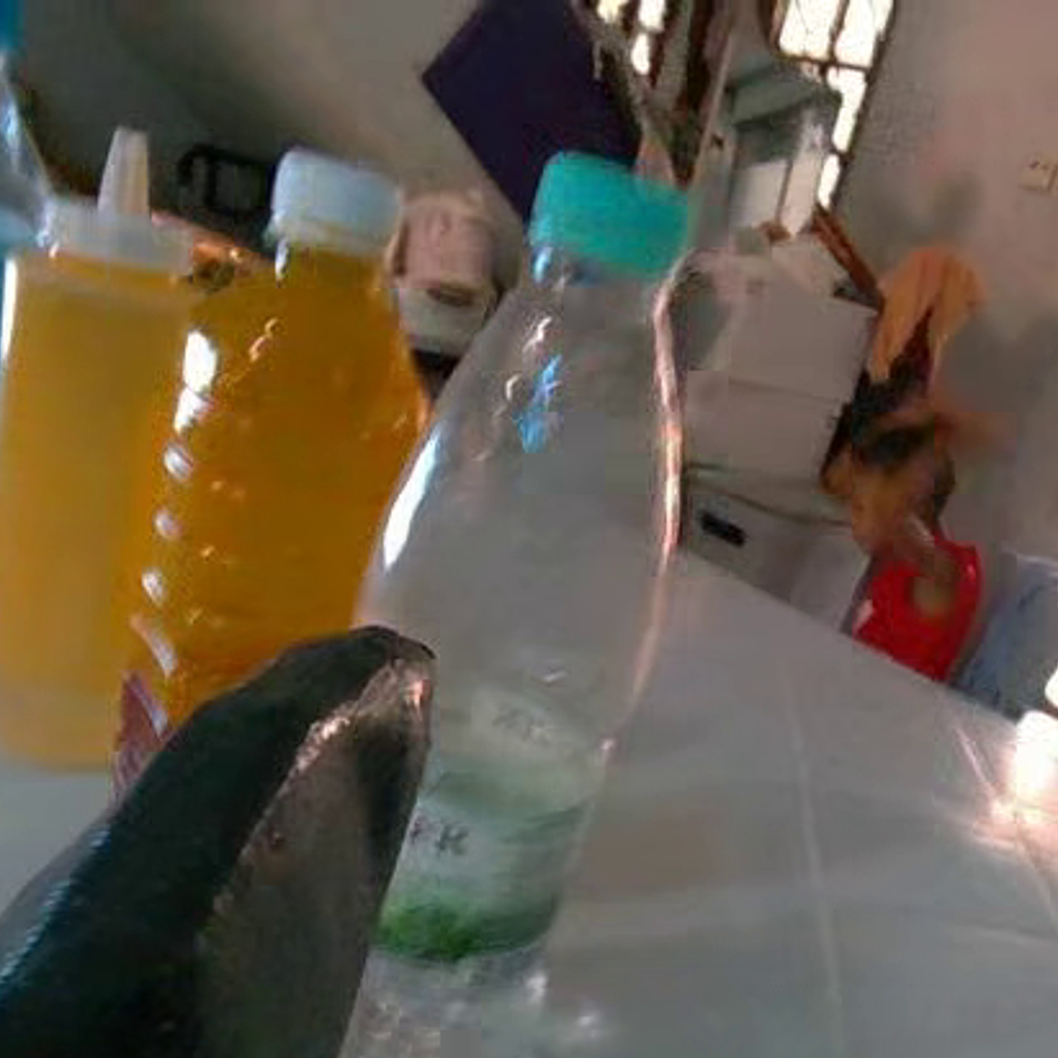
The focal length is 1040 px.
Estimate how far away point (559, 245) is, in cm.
19.5
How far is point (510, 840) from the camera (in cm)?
20.5
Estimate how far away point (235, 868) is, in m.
0.061
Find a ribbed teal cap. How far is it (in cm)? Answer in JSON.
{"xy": [621, 220], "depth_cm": 19.2}
